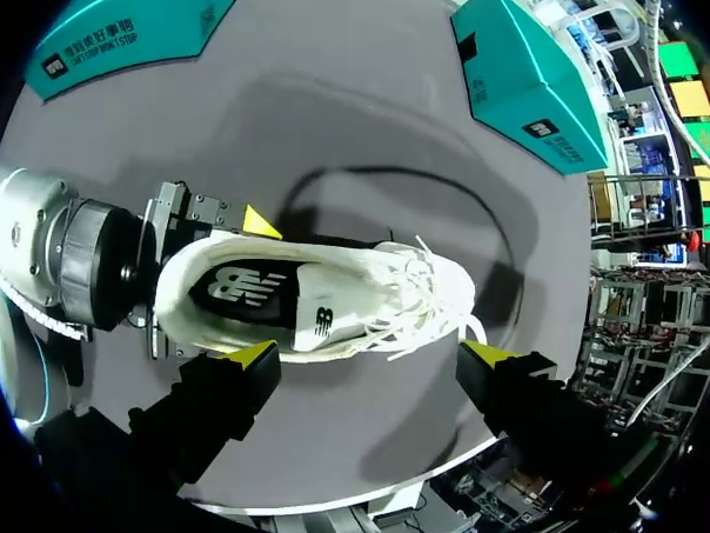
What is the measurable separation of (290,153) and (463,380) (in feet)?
0.786

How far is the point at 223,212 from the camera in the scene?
0.168 meters

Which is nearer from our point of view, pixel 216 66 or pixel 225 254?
pixel 225 254

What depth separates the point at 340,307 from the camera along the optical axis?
0.148 meters

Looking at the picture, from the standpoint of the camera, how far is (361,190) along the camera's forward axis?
10.00 inches

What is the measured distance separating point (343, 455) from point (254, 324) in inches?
9.09

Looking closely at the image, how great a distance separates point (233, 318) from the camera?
18.1 cm

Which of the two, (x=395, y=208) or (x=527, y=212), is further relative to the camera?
(x=527, y=212)

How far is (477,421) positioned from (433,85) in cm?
57.1

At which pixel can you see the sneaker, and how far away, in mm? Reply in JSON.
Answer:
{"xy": [328, 297], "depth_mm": 144}

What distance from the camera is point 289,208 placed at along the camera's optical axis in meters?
0.231

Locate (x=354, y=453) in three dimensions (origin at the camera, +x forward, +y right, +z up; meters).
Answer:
(0.270, -0.005, -0.255)

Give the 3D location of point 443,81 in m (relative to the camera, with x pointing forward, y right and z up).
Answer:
(0.286, 0.132, 0.281)

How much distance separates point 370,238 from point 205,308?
175mm

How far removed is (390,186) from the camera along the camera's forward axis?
10.44 inches

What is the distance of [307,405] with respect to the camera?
245 mm

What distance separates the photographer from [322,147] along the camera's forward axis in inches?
9.32

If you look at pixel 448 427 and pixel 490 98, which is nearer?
pixel 490 98
